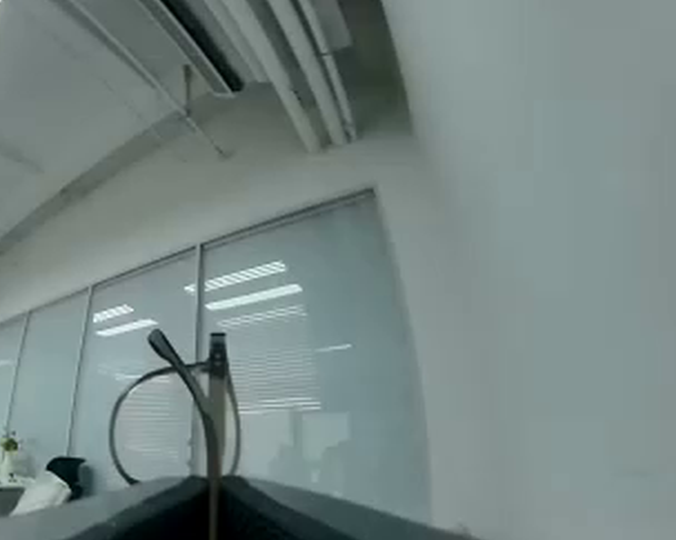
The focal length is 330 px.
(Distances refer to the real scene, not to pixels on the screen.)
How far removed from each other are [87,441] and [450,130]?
2481mm

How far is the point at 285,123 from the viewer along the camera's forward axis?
7.211 ft

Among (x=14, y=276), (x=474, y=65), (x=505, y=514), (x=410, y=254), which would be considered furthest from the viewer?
(x=14, y=276)

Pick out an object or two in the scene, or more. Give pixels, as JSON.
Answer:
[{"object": "glasses", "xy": [176, 394]}]

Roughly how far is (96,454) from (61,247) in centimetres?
211.3

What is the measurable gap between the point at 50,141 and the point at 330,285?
2540 mm

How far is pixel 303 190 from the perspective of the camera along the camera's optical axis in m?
1.896

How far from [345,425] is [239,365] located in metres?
0.595

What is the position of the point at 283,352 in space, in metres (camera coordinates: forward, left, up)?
(1.537, 0.242, -0.383)

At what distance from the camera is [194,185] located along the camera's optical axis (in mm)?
2202

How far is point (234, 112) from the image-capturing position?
243.8cm

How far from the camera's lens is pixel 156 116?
6.992 feet

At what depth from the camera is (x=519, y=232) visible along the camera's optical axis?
805mm

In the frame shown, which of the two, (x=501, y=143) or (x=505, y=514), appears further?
(x=505, y=514)

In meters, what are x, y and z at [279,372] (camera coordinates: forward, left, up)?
(1.495, 0.255, -0.470)

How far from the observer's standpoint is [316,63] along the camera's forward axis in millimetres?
1527

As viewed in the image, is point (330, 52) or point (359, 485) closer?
point (359, 485)

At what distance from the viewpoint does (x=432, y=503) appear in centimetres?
110.8
